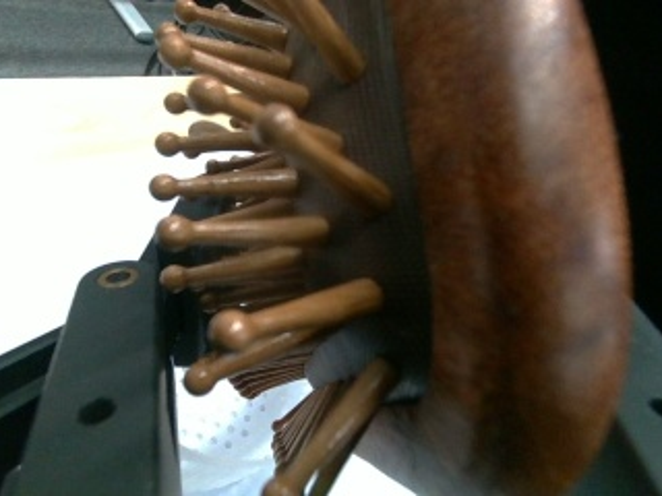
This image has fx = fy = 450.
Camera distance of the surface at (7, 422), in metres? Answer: approximately 0.065 meters
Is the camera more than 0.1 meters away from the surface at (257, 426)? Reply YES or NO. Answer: YES
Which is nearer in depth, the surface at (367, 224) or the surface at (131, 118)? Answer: the surface at (367, 224)
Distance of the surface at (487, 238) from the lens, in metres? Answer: approximately 0.051 meters
